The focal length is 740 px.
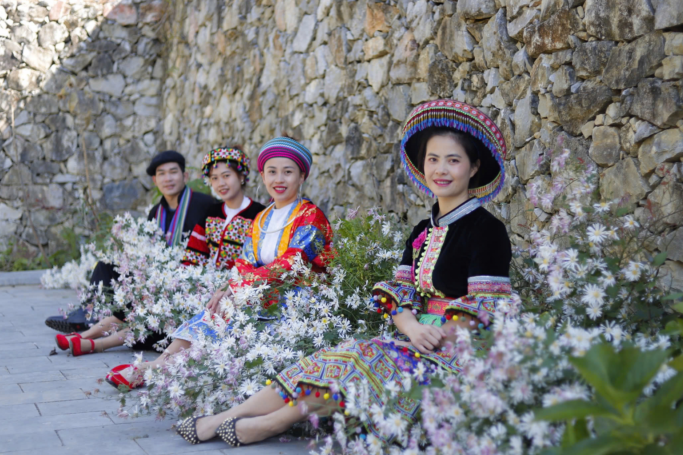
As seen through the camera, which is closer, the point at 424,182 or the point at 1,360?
the point at 424,182

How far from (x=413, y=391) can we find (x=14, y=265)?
7677 mm

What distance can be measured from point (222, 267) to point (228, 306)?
1268 millimetres

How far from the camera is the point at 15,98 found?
9421 mm

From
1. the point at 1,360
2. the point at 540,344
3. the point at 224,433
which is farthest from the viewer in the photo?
the point at 1,360

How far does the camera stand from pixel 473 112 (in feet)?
8.84

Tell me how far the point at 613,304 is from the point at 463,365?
25.2 inches

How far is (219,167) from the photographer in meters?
4.59

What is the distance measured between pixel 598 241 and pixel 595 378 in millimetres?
916

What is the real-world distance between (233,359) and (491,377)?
4.56 feet

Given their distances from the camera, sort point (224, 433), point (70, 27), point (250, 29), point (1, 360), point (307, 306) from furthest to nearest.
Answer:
point (70, 27) > point (250, 29) > point (1, 360) > point (307, 306) > point (224, 433)

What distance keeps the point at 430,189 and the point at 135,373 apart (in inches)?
65.8

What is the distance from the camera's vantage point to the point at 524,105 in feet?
11.9

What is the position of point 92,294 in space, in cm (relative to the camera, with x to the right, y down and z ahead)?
(-161, 43, 487)

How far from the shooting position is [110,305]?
4491 millimetres

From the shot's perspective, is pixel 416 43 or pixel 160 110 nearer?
pixel 416 43

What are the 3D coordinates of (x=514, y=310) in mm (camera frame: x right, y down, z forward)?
(535, 256, 2281)

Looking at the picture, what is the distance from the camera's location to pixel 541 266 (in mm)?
2432

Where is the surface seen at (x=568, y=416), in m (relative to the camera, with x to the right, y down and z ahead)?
(0.51, 0.42, 1.65)

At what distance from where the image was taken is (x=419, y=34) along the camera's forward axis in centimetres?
456

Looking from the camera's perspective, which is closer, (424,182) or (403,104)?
(424,182)

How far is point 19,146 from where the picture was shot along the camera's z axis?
951cm

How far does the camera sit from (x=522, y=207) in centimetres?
369
